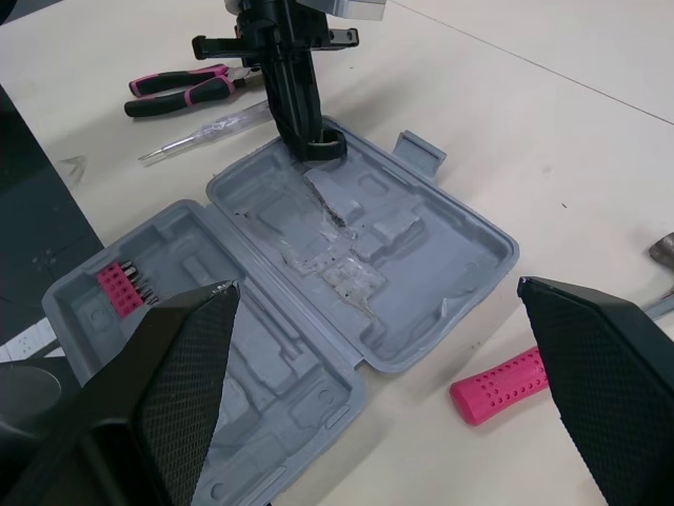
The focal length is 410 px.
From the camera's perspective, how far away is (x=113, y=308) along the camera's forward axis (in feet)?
0.894

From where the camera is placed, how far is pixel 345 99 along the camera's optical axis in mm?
384

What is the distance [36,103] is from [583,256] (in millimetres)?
533

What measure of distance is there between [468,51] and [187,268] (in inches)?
13.37

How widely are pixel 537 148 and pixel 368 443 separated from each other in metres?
0.256

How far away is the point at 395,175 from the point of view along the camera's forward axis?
30.8 centimetres

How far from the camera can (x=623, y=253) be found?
267 millimetres

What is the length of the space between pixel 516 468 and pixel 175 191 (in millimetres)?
308

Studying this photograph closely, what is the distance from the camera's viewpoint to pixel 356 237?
28.6 cm

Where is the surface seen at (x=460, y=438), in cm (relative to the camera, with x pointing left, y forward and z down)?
(-6.5, 21.8, 9.8)

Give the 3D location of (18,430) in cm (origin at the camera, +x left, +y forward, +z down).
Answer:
(18.4, 23.4, 10.1)

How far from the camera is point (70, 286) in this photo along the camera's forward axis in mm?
275

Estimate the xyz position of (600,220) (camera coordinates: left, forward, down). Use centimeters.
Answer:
(-18.0, 28.2, -2.3)

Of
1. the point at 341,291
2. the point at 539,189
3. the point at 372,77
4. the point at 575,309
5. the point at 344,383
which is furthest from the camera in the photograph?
the point at 372,77

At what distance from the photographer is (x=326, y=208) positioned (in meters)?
0.302

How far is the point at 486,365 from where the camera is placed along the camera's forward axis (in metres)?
0.237

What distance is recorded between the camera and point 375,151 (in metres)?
0.320

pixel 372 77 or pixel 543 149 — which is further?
pixel 372 77

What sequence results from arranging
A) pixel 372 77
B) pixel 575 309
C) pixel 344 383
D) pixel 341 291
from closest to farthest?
1. pixel 575 309
2. pixel 344 383
3. pixel 341 291
4. pixel 372 77

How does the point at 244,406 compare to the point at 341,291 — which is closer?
the point at 244,406

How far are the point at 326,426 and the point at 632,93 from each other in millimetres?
372

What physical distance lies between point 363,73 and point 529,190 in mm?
202
